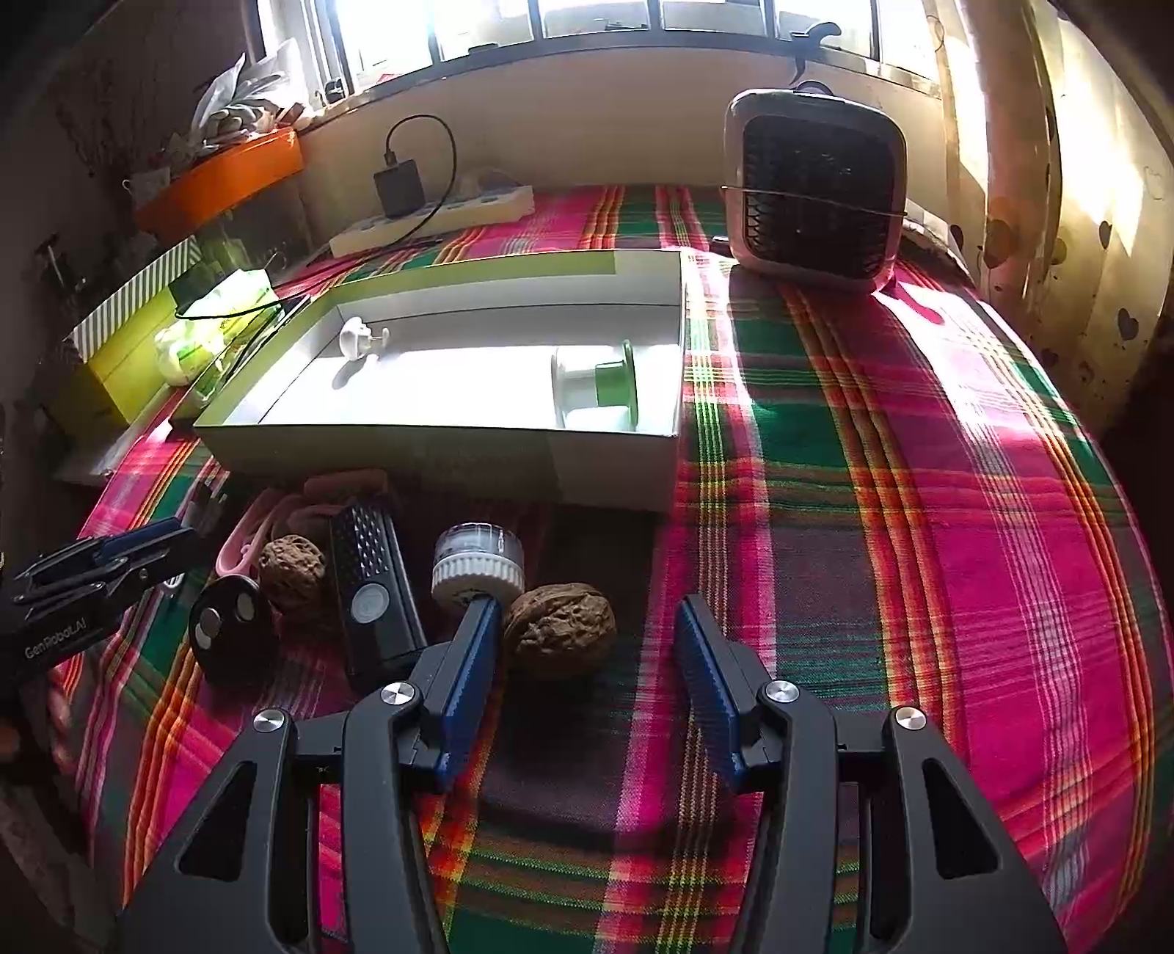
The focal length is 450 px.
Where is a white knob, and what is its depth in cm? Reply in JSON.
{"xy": [360, 340], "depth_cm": 23.8}
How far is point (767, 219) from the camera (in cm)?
22.6
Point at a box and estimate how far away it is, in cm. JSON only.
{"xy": [441, 456], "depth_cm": 14.6}
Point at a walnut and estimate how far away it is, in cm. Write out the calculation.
Location: (562, 630)
Endpoints: (503, 639), (614, 622)
Size in pixels = √((614 − 503)² + (639 − 622)²) = 112 px
Physical size ≈ 2.9 cm
Distance from the camera = focal length × physical size ÷ size in pixels = 450 × 2.9 ÷ 112 = 11.7 cm
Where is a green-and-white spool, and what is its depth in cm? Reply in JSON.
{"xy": [599, 386], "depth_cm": 16.1}
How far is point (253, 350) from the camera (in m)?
0.28
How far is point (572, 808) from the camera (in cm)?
9.5
